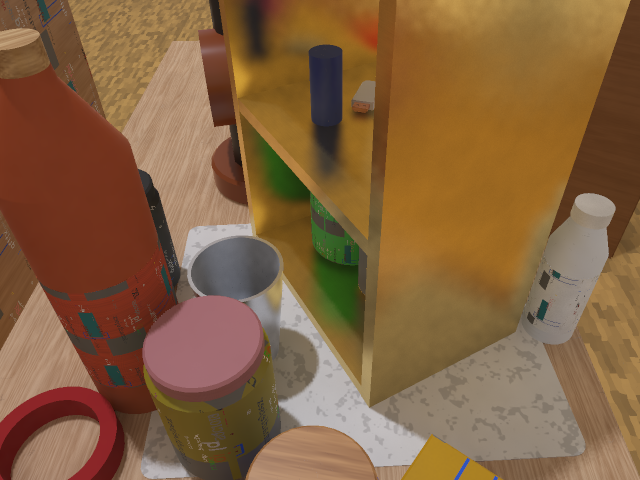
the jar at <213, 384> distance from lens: 34.3 cm
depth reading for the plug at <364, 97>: 48.3 cm
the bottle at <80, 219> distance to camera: 32.9 cm
